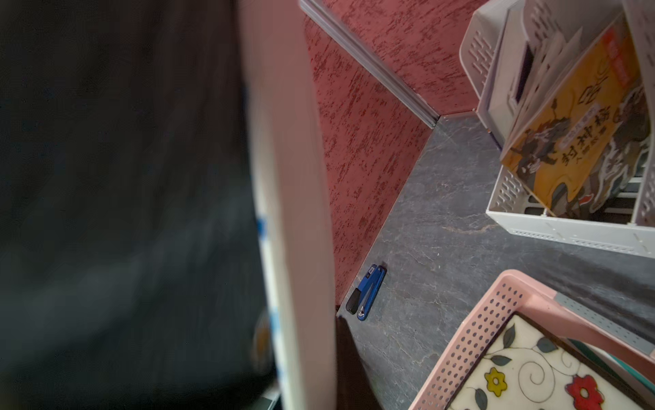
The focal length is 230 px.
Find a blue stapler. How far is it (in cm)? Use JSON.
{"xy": [360, 301], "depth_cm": 66.8}
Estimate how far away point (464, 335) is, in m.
0.38
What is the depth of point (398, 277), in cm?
63.4
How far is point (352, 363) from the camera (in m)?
0.07
